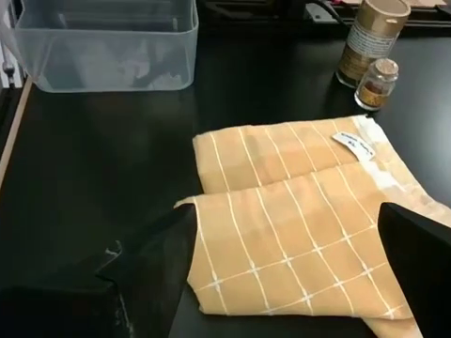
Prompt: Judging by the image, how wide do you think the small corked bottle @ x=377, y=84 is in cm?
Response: Approx. 3.8 cm.

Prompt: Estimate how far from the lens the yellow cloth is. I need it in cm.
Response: Approx. 25.4 cm.

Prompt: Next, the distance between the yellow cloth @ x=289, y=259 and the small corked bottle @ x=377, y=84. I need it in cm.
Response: Approx. 25.4 cm.

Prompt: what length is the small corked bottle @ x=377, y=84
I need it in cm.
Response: Approx. 6.7 cm.

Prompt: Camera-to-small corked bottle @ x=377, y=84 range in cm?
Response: Approx. 38.5 cm.

